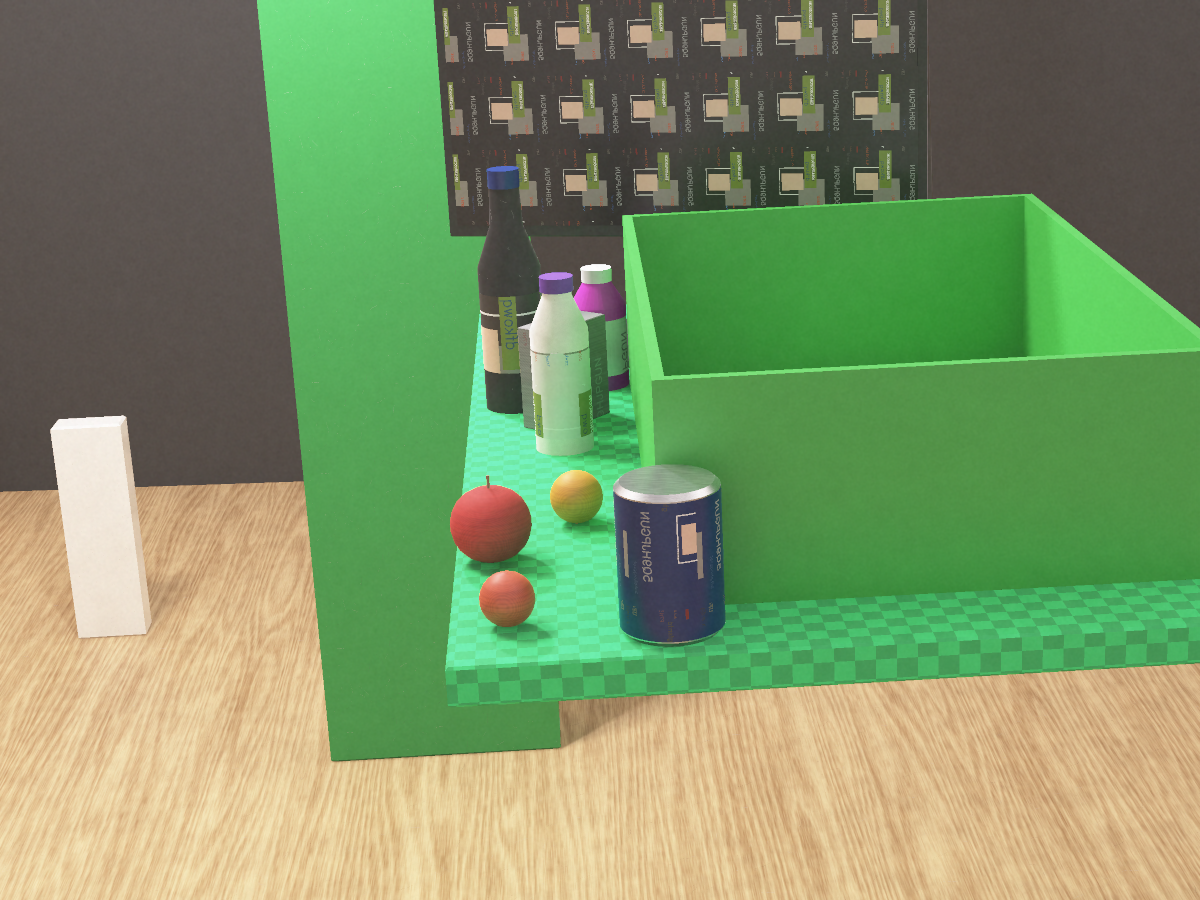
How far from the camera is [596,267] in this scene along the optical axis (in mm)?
2007

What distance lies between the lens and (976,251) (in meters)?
1.999

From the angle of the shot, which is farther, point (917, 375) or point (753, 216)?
point (753, 216)

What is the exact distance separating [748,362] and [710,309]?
67 millimetres

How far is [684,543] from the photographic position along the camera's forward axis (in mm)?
1375

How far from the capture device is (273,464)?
457.4cm

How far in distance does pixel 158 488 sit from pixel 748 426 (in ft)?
10.968

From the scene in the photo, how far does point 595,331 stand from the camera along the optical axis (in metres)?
1.908

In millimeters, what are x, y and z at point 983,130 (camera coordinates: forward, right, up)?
(4288, 805, 670)

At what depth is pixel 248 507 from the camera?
4.428 metres

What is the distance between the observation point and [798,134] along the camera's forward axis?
81.12 inches

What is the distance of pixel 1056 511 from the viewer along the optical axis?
145.3 cm

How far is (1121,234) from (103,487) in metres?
2.175

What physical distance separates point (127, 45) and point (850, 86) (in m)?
2.635

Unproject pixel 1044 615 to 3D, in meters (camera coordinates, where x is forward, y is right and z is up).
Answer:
(1.421, 0.309, -0.115)

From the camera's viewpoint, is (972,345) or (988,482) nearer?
(988,482)

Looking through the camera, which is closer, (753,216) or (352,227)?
(753,216)
